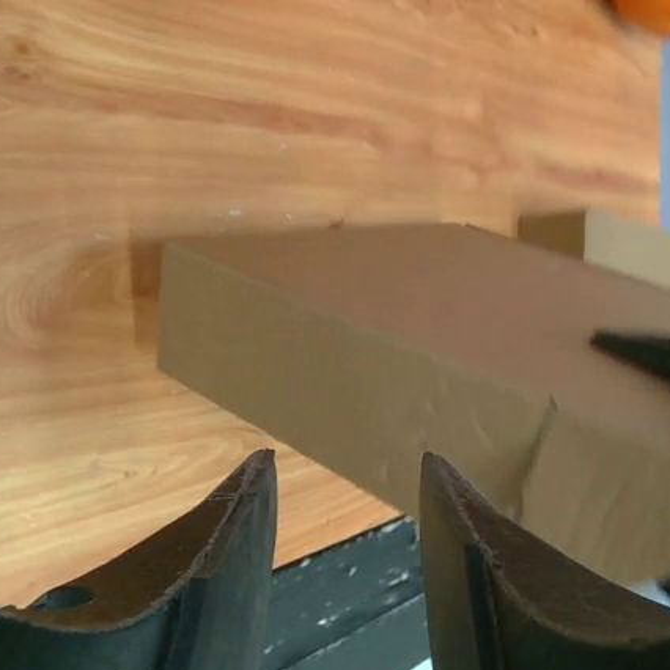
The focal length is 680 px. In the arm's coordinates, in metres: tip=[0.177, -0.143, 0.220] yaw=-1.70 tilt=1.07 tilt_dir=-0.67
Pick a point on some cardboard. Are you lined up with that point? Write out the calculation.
Cardboard: pixel (384, 342)
Where the gripper would land, going straight down: (21, 403)
Error right in the image ≈ 0.071 m
Error up in the image ≈ 0.028 m
Image right, in the arm's axes = (cos(yaw), sin(yaw)) = (cos(-1.70), sin(-1.70)) = (-0.129, -0.992)
Image up, in the arm's axes = (-sin(yaw), cos(yaw)) = (0.992, -0.129)
Move = error right × image right + error up × image up = 0.071 × (-0.129, -0.992) + 0.028 × (0.992, -0.129) = (0.019, -0.074) m
New position = tip + move = (0.177, -0.143) + (0.019, -0.074) = (0.196, -0.217) m
Length of the move = √(0.019² + (-0.074)²) = 0.076 m
Lined up (within 0.02 m)? 0.076 ≥ 0.02, so no
